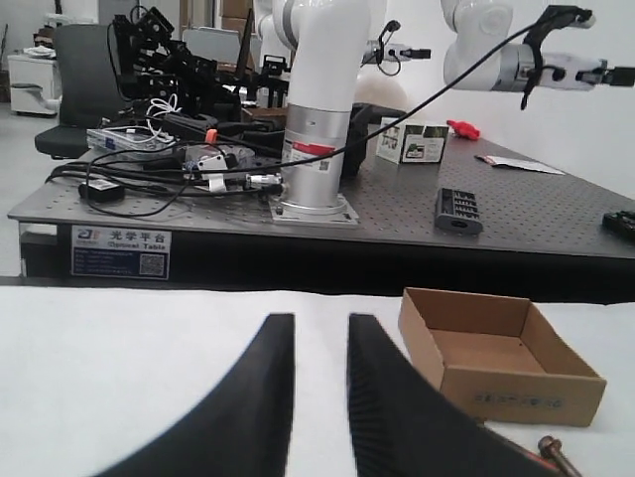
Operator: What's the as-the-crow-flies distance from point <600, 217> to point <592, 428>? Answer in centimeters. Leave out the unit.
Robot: 66.4
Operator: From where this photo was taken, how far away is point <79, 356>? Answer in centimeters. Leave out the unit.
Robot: 44.8
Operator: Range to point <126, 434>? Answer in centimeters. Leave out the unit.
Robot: 37.0
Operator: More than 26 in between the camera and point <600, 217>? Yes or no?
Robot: yes
